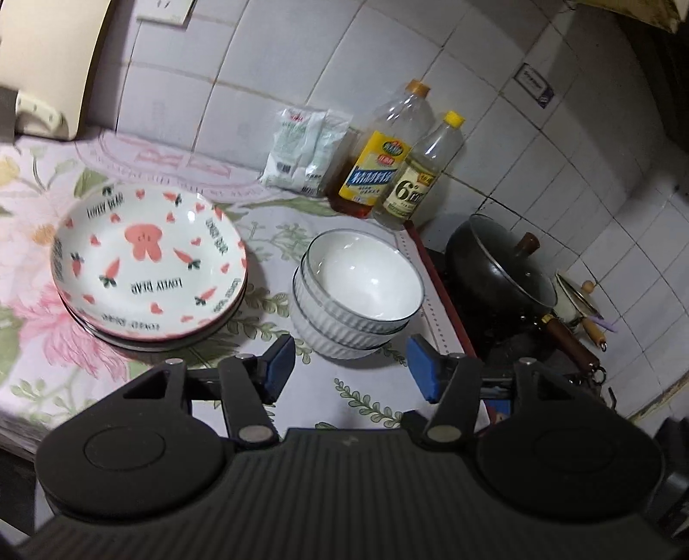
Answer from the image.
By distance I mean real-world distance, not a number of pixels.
Operator: Estimate the distance that separates the spot at column 165, row 124 and the spot at column 177, row 241. Roughly is fine. Write numbers in words.
Robot: Twenty-six centimetres
Operator: Estimate the distance that separates the spot at column 423, row 30 and the spot at column 215, row 427. Roughly is fine. Write numbers in words.
Robot: Fifty-seven centimetres
Operator: Estimate the distance that separates the spot at column 107, row 188 and the spot at column 429, row 23. Roughly is fine. Write numbers in words.
Robot: Fifty centimetres
Operator: Which one is deeper in the image, the spot at column 429, row 23 or the spot at column 215, row 427?
Robot: The spot at column 429, row 23
Operator: Is the spot at column 423, row 30 farther from the camera than the spot at column 177, row 241, or is it the other way around?
Robot: The spot at column 423, row 30
Operator: How far off is the spot at column 165, row 124 from whoever took this picture? Roughly is fine. Write numbers in words.
Robot: Forty-two centimetres
Operator: distance camera the spot at column 107, row 188
Roughly is fine. Write numbers in words.
Robot: Twenty-six centimetres
